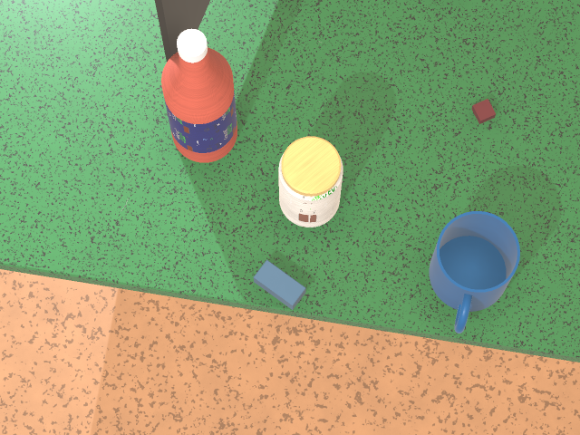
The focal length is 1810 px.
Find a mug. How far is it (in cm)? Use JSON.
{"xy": [473, 263], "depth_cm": 204.8}
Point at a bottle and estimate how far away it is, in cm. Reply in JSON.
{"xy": [199, 99], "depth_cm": 188.2}
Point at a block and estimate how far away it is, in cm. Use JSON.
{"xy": [483, 111], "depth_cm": 208.3}
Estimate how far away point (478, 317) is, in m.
2.037
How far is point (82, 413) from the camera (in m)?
2.758
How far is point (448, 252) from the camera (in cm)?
205.1
